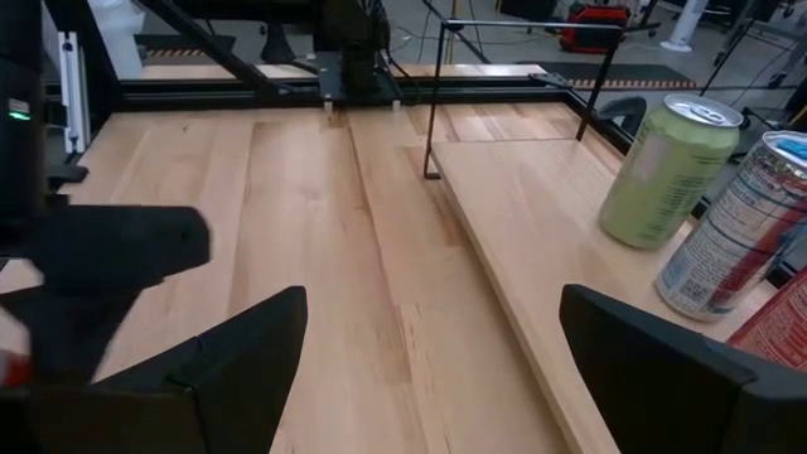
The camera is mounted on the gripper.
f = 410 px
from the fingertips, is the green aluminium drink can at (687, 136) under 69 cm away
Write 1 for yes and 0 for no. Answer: 1
